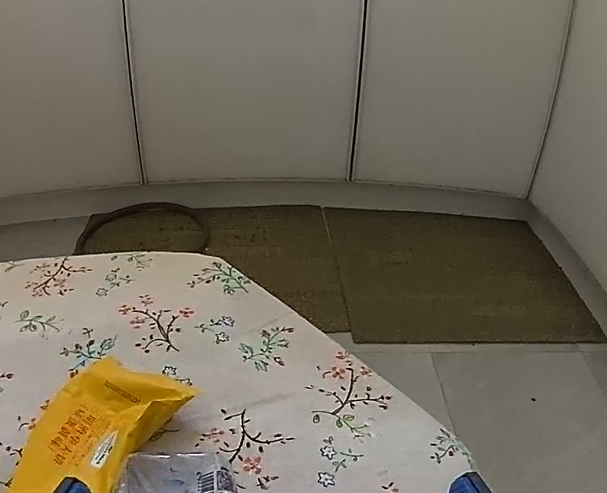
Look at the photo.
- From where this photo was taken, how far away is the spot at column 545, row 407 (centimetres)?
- 60.1 cm
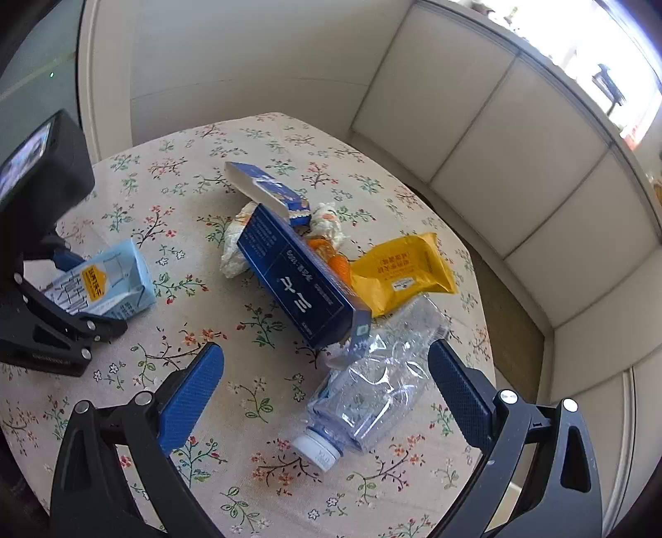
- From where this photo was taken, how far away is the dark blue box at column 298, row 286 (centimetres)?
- 16.7 cm
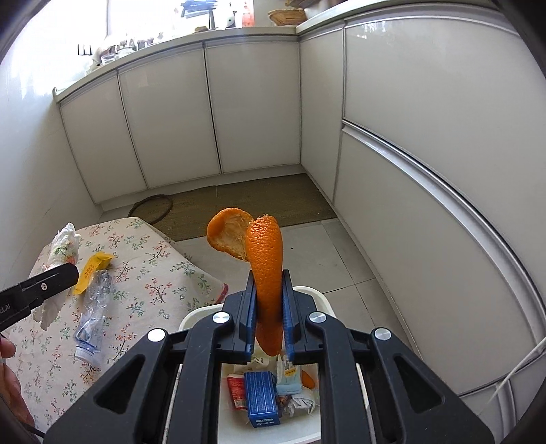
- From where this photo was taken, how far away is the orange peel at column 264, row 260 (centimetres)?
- 10.5 cm
